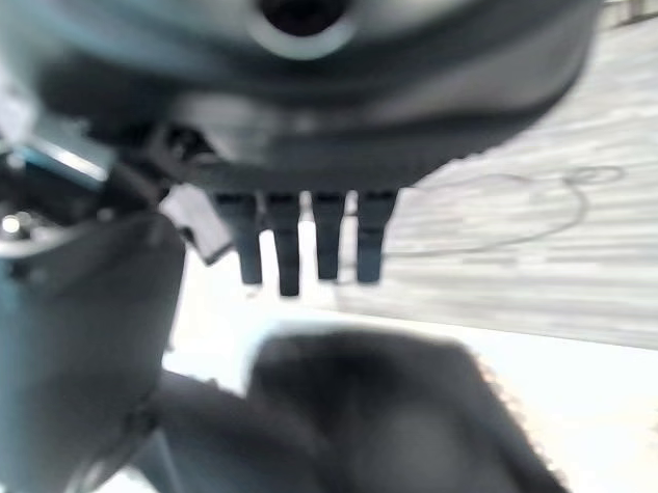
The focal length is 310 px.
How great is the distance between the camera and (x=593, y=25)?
0.052 metres

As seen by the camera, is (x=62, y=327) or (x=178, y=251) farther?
(x=178, y=251)

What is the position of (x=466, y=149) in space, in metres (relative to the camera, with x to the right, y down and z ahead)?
(0.029, -0.021, 0.068)

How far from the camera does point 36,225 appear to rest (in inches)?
2.66

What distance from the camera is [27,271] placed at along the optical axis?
0.182 ft

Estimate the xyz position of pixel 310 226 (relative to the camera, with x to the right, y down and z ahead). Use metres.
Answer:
(-0.011, -0.011, 0.176)

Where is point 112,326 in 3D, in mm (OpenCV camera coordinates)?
(-48, 18, 68)

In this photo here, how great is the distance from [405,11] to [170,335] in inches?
3.94

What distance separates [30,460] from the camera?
0.076 m

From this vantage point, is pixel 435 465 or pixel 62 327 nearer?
pixel 62 327

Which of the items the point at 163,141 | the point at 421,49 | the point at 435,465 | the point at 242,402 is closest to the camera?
the point at 421,49

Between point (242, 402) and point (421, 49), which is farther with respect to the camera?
point (242, 402)

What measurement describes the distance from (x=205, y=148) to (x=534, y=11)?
6.1 centimetres

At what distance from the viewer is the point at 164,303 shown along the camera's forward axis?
8.0 cm

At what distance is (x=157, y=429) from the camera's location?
3.82 inches

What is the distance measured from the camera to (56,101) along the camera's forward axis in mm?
53

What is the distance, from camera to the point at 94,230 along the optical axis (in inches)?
2.46

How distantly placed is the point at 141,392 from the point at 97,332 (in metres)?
0.038

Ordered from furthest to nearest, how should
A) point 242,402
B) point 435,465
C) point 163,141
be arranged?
point 435,465, point 242,402, point 163,141

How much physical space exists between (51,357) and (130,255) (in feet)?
0.080

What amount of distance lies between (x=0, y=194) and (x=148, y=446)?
0.082m

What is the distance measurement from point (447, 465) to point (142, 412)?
128 millimetres

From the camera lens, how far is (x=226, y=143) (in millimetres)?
61
